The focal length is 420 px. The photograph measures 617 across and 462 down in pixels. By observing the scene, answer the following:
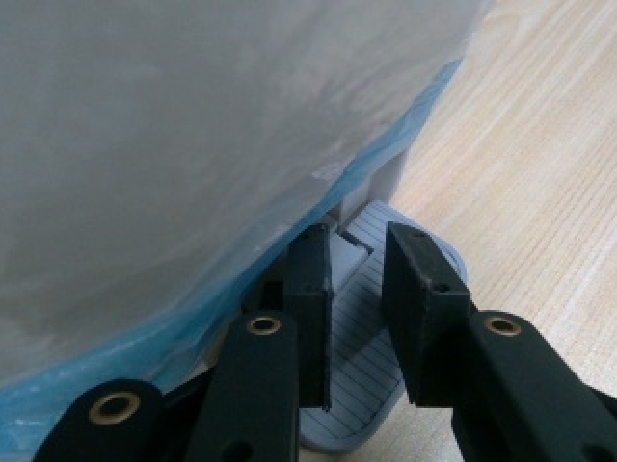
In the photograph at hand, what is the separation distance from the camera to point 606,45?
212mm

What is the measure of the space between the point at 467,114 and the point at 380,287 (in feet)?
0.358

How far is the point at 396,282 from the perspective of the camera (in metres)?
0.087

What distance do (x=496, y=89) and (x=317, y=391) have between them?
0.172 m

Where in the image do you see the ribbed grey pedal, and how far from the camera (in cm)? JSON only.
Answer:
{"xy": [359, 385], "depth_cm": 10.7}

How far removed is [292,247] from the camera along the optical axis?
8.9 cm

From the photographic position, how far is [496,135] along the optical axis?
17.1 centimetres

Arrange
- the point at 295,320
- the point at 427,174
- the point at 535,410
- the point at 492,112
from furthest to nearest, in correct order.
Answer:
the point at 492,112, the point at 427,174, the point at 295,320, the point at 535,410

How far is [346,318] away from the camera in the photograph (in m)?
0.104

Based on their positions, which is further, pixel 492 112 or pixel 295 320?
pixel 492 112

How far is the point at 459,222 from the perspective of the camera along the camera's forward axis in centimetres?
14.4

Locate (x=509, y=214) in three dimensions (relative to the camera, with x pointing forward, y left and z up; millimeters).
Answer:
(146, -71, 6)

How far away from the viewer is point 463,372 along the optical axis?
6.4cm

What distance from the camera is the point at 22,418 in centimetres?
8.7

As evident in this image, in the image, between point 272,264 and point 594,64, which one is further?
point 594,64

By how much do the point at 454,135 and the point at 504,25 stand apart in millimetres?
102

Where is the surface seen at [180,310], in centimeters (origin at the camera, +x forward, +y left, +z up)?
(8.8, 2.7, -1.7)

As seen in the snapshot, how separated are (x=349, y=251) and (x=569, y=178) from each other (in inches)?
4.03
